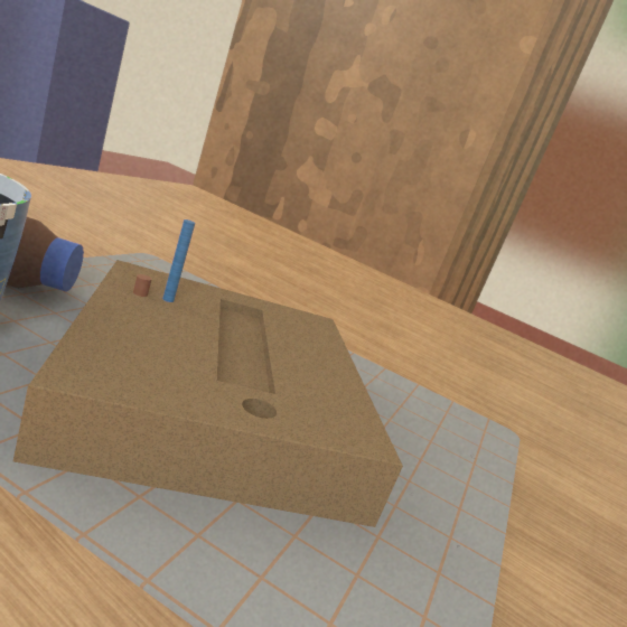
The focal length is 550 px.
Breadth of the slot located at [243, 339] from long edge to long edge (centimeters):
2.7 centimetres
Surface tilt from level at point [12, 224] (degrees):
87 degrees
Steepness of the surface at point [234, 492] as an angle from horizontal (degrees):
90 degrees
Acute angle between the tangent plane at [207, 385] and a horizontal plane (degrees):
0 degrees
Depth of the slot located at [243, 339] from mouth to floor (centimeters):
0.6 centimetres
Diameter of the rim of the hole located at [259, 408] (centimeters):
1.5 centimetres
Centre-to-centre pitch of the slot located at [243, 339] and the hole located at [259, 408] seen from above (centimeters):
6.9 centimetres
